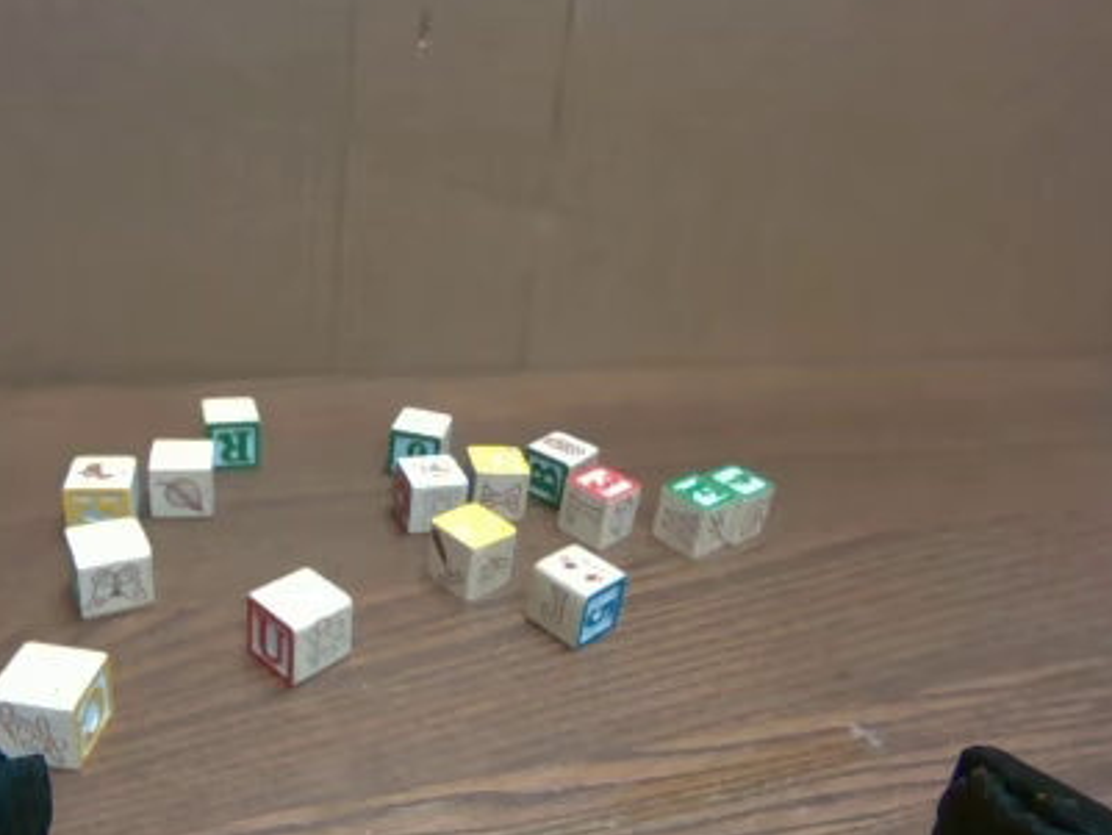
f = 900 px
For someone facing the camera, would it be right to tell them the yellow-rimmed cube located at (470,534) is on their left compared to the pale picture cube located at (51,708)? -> yes
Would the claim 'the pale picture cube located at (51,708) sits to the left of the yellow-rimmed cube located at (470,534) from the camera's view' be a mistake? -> no
